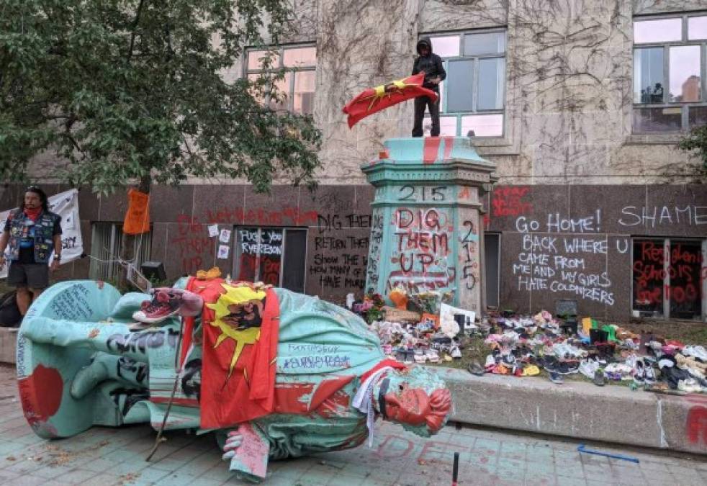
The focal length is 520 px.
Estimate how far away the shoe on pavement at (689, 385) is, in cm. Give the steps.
Opposite edges: (677, 386), (704, 386)
Physical size ≈ 22.6 cm
Apparent size = 704 − 677 = 27 px
Depth = focal length × physical size / apparent size = 520 × 22.6 / 27 = 435.3 cm
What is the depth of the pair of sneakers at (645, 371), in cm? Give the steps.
Opposite edges: (644, 357), (644, 385)
Physical size ≈ 25.0 cm
Apparent size = 385 − 357 = 28 px
Depth = focal length × physical size / apparent size = 520 × 25.0 / 28 = 464.3 cm
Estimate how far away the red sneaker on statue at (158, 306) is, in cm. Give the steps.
Opposite edges: (132, 313), (176, 313)
Physical size ≈ 27.1 cm
Apparent size = 176 − 132 = 44 px
Depth = focal length × physical size / apparent size = 520 × 27.1 / 44 = 320.3 cm
